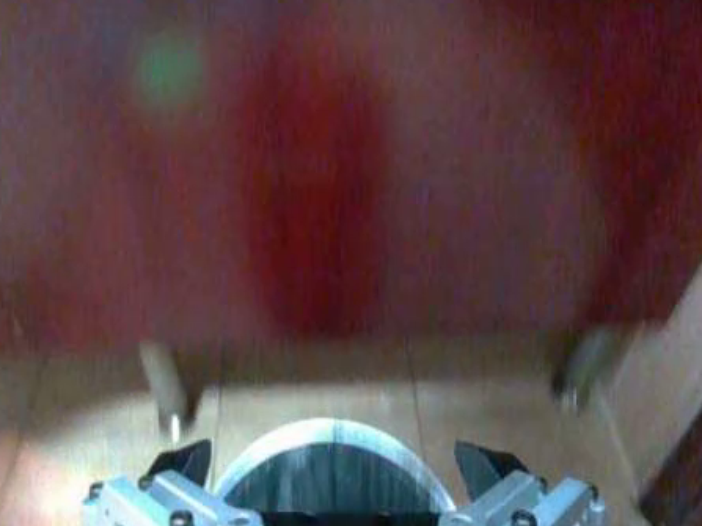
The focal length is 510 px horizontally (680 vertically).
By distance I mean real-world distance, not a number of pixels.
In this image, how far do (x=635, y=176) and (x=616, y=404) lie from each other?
0.348m

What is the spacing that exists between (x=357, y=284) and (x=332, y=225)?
0.069m

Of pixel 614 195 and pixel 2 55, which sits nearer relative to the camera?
pixel 2 55

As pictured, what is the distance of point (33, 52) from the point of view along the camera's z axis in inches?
15.11

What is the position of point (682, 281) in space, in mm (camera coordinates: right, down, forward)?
(363, 16, 591)

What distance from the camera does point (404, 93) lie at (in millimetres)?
434

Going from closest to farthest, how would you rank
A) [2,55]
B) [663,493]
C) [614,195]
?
[2,55] < [614,195] < [663,493]

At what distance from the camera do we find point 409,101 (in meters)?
0.438

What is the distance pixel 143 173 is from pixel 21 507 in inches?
17.67

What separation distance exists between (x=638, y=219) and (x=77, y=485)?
2.402 feet

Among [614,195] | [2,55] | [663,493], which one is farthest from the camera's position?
[663,493]

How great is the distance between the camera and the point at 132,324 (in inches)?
22.01

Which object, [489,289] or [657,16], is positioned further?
[489,289]

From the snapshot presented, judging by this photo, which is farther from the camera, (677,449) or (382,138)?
(677,449)

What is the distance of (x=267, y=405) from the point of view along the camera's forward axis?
76.3cm

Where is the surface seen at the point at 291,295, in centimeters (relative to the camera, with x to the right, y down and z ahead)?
(-6.6, 2.7, 55.3)

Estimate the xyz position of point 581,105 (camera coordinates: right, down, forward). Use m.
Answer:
(0.195, -0.100, 0.456)

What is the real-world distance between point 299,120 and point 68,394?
1.835 ft

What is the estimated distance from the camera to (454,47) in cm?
41.6

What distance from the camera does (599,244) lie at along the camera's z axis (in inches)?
21.54

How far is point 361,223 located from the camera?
50.6 centimetres

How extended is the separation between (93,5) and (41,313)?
293mm

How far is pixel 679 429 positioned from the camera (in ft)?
2.070
